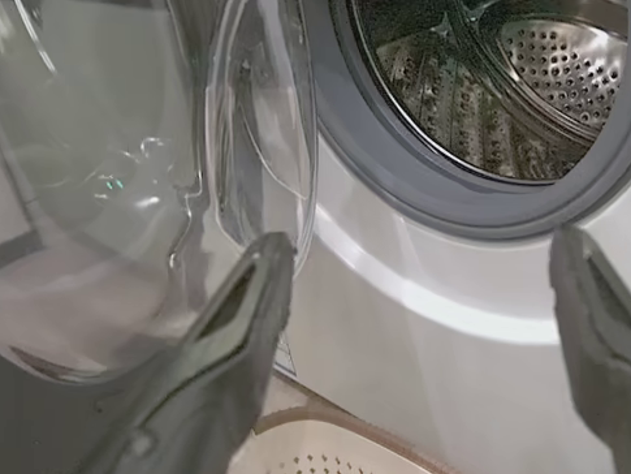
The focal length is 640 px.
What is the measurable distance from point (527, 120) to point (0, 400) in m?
0.662

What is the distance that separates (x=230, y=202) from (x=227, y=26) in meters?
0.086

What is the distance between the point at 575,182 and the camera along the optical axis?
1.309 ft

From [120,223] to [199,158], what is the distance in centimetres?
4.6

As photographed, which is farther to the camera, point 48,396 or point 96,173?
point 48,396

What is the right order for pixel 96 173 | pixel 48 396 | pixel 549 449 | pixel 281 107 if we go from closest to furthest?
1. pixel 96 173
2. pixel 48 396
3. pixel 281 107
4. pixel 549 449

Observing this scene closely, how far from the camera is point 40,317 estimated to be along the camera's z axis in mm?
279

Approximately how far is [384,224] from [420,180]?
2.29 inches

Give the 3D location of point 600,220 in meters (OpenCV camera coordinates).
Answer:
(0.188, -0.009, 0.404)

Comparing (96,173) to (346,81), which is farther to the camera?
(346,81)

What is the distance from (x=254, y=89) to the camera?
0.331 m

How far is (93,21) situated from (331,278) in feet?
1.371

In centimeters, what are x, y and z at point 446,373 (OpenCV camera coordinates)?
(11.8, 12.2, 58.2)

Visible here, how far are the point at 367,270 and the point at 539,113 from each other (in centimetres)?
34.1

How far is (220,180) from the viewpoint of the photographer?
315 millimetres

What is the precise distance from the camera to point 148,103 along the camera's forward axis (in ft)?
0.920

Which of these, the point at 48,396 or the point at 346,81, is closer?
the point at 48,396

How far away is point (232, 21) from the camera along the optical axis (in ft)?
1.022

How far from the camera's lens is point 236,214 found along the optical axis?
325mm

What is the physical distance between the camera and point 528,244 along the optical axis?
1.527 ft

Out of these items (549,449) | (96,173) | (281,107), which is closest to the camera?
(96,173)

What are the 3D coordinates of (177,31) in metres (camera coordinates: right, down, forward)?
(-0.062, -0.091, 0.286)

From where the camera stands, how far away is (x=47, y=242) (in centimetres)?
26.4
